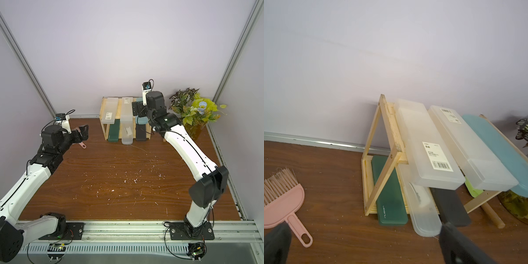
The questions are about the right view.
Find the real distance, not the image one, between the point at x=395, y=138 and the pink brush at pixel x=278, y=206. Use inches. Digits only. 12.4
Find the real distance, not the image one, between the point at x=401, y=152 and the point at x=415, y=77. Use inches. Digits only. 11.1
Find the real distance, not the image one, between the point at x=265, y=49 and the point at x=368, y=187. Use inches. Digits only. 16.6
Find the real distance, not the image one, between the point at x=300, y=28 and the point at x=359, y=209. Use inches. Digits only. 17.3
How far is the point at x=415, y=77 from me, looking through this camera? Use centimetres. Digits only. 45.5
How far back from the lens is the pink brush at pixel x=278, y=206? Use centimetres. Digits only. 29.2
